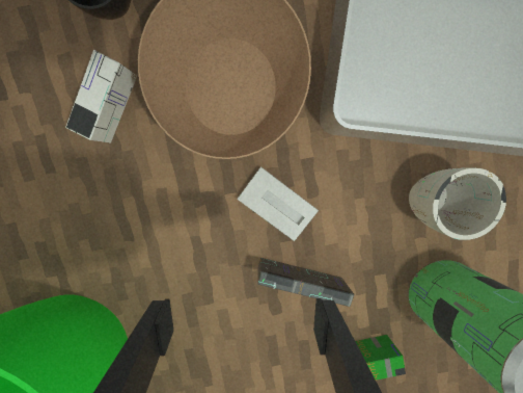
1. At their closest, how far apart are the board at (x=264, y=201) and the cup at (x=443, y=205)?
About 80 mm.
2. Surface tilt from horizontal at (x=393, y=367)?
About 0°.
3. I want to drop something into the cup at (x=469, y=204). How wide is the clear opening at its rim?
About 47 mm.
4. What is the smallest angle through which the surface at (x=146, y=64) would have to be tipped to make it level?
About 78°.
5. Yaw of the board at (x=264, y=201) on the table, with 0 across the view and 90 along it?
About 37°.
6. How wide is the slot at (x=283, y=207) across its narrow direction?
About 9 mm.
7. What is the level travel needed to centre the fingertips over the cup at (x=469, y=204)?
About 169 mm.
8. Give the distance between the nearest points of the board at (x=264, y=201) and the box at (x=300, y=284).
About 26 mm.
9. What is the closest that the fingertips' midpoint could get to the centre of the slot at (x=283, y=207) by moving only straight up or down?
About 37 mm.
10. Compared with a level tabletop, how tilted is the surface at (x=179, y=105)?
About 60°.
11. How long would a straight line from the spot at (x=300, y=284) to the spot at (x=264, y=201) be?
About 80 mm.
